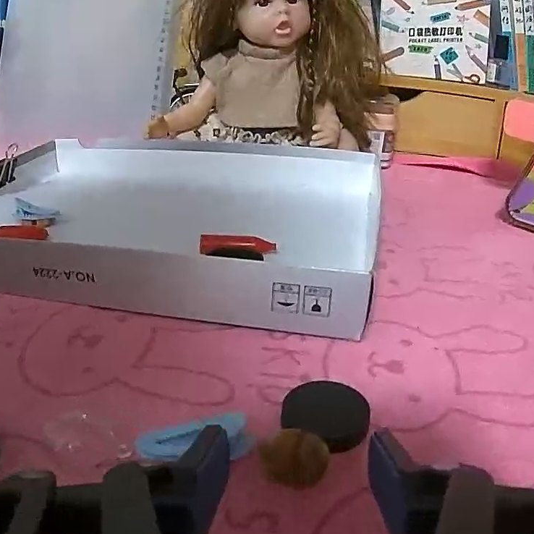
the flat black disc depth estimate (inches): 7.7
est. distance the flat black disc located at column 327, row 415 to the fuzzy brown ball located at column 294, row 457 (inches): 1.2
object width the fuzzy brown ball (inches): 1.0
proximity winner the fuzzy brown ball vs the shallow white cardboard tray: fuzzy brown ball
